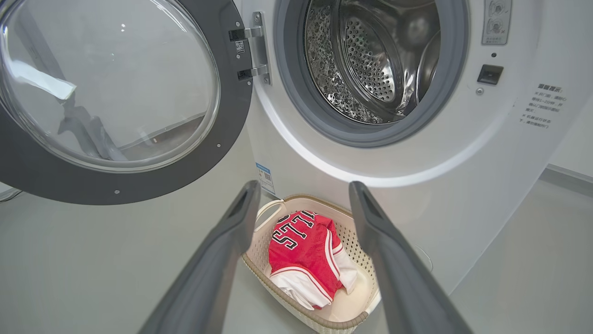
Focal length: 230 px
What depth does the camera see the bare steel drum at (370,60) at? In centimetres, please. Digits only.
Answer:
68
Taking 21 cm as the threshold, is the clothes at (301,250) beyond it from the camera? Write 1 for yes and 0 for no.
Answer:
1
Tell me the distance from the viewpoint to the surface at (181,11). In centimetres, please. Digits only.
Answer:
33
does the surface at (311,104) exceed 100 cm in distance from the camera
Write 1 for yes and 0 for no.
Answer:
0
